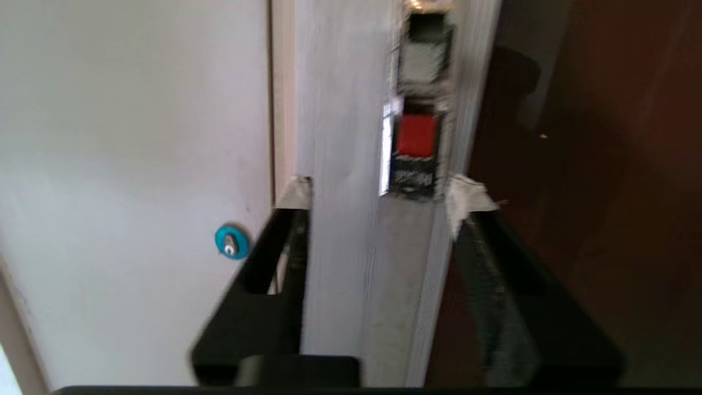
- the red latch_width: 15 millimeters.
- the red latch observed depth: 140 millimeters.
